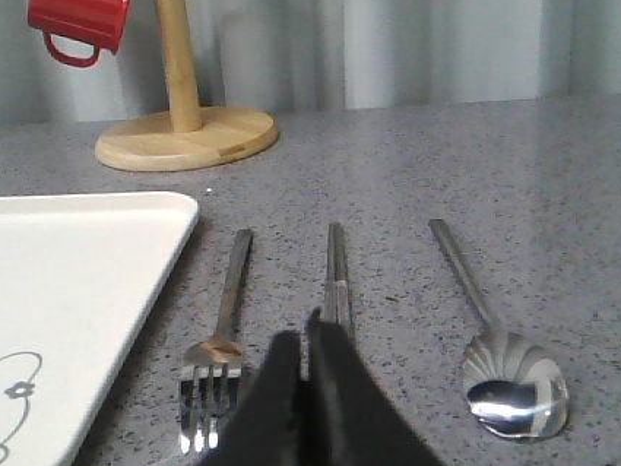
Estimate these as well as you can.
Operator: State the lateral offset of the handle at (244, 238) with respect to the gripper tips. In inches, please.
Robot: left: 1.4 in
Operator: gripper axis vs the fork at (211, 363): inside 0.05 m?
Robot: no
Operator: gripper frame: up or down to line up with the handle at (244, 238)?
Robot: down
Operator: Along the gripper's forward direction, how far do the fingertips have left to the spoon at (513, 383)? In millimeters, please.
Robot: 122 mm
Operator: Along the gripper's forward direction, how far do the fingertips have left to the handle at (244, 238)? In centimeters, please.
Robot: 27.8 cm
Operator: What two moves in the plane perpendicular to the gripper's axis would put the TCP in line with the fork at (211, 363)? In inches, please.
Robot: left: 1.4 in, then down: 3.5 in
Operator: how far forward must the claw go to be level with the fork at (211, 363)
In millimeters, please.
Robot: 136 mm
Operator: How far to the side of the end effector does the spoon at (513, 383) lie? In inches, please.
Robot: right: 2.9 in
